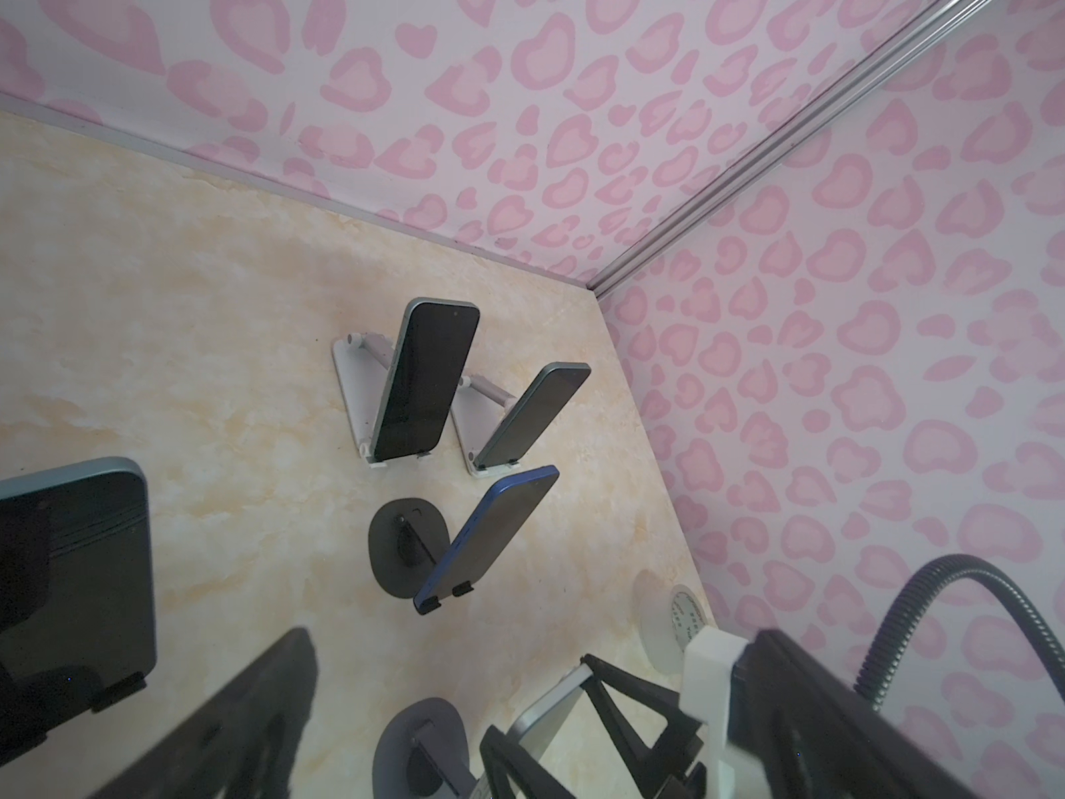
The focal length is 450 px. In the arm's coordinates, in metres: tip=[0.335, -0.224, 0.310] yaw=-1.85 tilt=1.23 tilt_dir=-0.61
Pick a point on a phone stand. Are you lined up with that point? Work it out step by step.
Phone stand: at (415, 745)
Spot straight below the gripper: (201, 713)
Error right in the image ≈ 0.148 m
Error up in the image ≈ -0.015 m
Image right, in the arm's axes = (cos(yaw), sin(yaw)) = (cos(-1.85), sin(-1.85)) = (-0.276, -0.961)
Image up, in the arm's axes = (-sin(yaw), cos(yaw)) = (0.961, -0.276)
Move = error right × image right + error up × image up = 0.148 × (-0.276, -0.961) + (-0.015) × (0.961, -0.276) = (-0.055, -0.138) m
Goal = tip + move = (0.335, -0.224) + (-0.055, -0.138) = (0.280, -0.362) m
Length of the move = √((-0.055)² + (-0.138)²) = 0.149 m
Lined up (within 0.02 m)? 0.149 ≥ 0.02, so no
